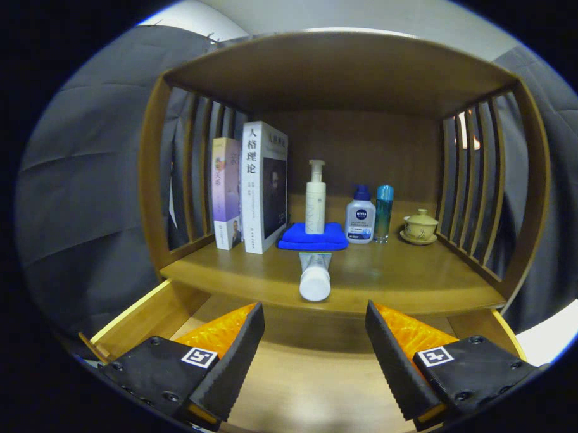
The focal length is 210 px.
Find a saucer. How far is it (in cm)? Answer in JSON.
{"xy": [414, 242], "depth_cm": 42.9}
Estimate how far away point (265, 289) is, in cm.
25.5
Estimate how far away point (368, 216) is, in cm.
42.3
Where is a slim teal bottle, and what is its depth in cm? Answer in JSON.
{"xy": [383, 211], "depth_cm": 43.2}
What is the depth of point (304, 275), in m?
0.23
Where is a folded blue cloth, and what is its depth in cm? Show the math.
Pixel: (312, 237)
Edges: (282, 236), (344, 236)
Span in pixels = 344 − 282 = 62 px
Actual span ≈ 12.2 cm
Depth = focal length × actual span ÷ span in pixels = 210 × 12.2 ÷ 62 = 41.3 cm
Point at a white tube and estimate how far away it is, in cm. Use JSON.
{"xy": [314, 276], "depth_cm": 22.7}
